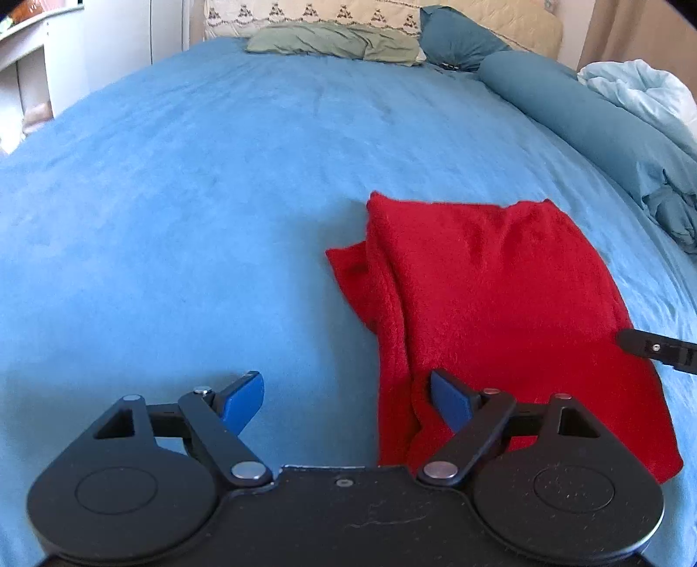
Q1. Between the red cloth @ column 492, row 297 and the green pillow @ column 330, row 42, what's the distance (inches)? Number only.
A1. 44.5

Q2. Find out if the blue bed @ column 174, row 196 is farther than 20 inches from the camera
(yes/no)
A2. no

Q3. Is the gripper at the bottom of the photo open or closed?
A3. It is open.

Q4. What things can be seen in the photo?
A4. A bed with a cover, a folded cloth, pillows, bunched-up bedding, white furniture and a gripper are in view.

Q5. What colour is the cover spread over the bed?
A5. The cover on the bed is blue.

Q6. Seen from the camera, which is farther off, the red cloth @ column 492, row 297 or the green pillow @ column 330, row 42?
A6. green pillow

